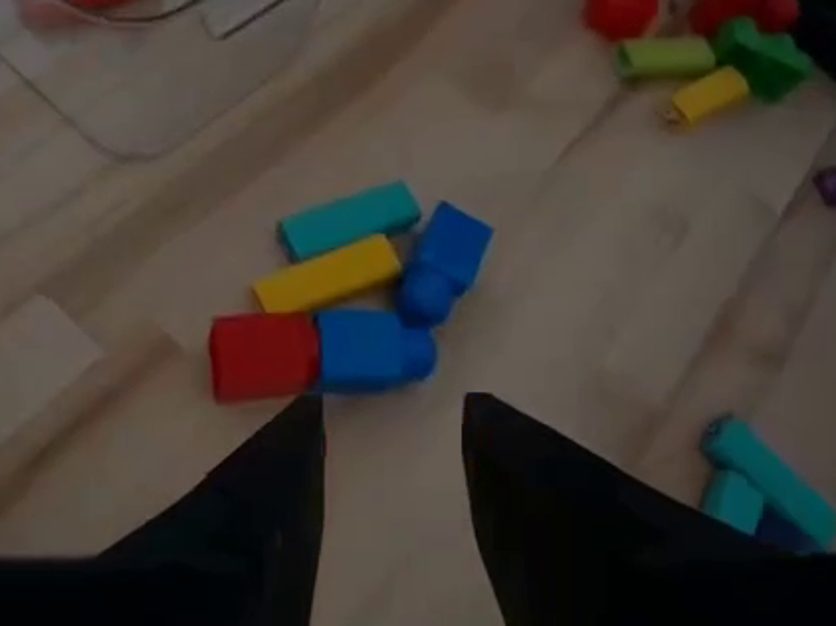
Operator: How far do I shift left or right to line up with the red block at column 262, row 345, in cm? A rough figure will do. Digits only. Use signs: + is left.
Robot: 4
Operator: I need the distance from the fingertips to the yellow block at column 341, row 274. Use cm. A rough figure will do. Digits only.
Robot: 21
Operator: The chunky green block at column 327, row 226 sits on which side of the fingers, left or right?
Robot: left
Operator: Along the direction of approach, how far does the red block at column 262, row 345 lie ahead of the tips, in cm? A rough figure will do. Digits only.
Robot: 16
Operator: find the forward offset of the chunky green block at column 327, row 226 from the fingertips along the gripper's axis
Use cm. A rough figure will do. Digits only.
Robot: 23
